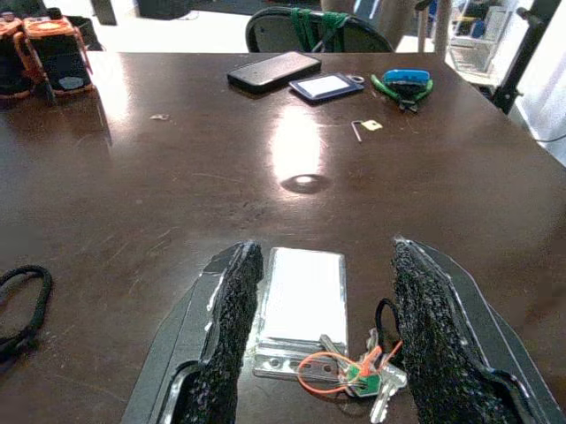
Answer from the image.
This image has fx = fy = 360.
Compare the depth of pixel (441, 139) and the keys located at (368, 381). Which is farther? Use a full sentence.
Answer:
Between pixel (441, 139) and the keys located at (368, 381), the greater distance from the camera belongs to pixel (441, 139).
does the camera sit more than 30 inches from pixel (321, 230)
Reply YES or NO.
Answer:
NO
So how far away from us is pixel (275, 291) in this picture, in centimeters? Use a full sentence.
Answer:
Relative to the camera, pixel (275, 291) sits at a depth of 27.7 centimeters.
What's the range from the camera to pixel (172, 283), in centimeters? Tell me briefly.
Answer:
In camera coordinates, pixel (172, 283) has a depth of 28.1 centimeters.
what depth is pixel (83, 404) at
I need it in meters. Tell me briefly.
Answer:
The camera is separated from pixel (83, 404) by 0.215 meters.
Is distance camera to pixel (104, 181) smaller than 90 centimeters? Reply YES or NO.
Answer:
YES
